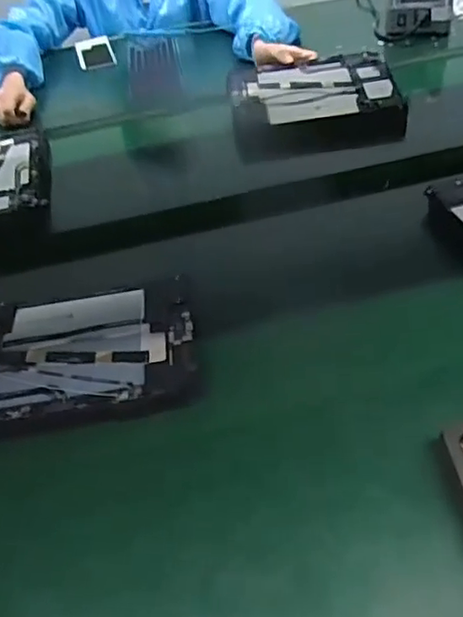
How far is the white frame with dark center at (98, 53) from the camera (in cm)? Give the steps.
Edge pixels: (77, 58), (113, 50)
Physical span ~ 7.3 cm
Span in the image = sqrt((113 - 77)**2 + (58 - 50)**2) = 37 px
Focal length ~ 590 px
Distance = focal length * physical span / span in the image = 590 * 7.3 / 37 = 116.4 cm
